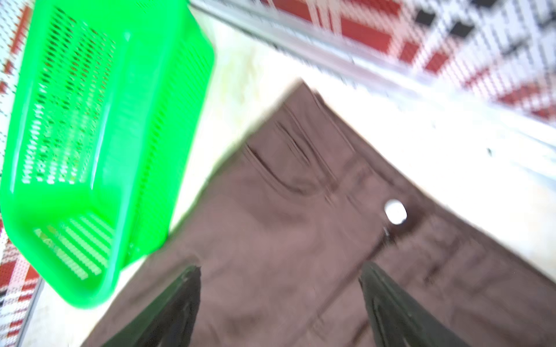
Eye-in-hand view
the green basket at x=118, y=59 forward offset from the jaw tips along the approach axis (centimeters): 32.0
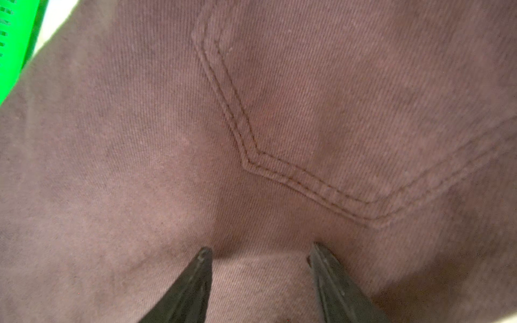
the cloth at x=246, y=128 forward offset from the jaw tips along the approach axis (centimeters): 2.7
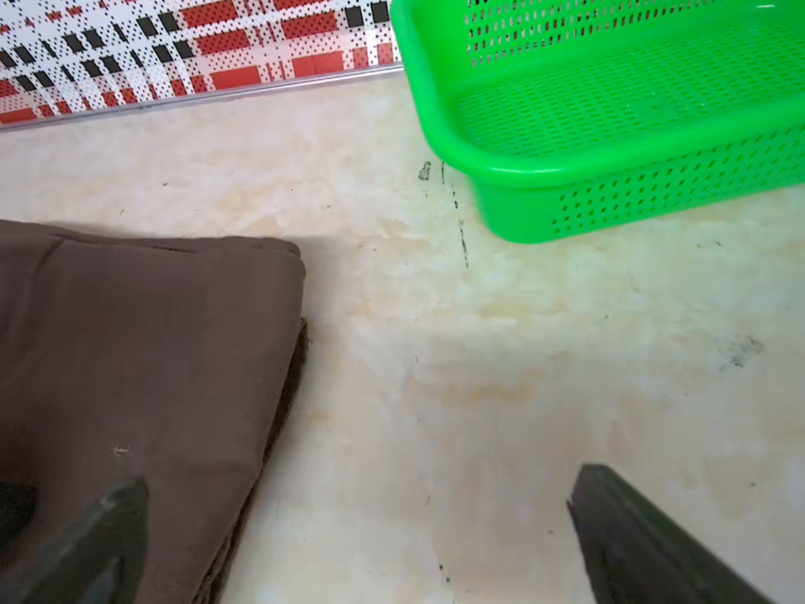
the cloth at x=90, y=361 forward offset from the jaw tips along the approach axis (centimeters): 17.8
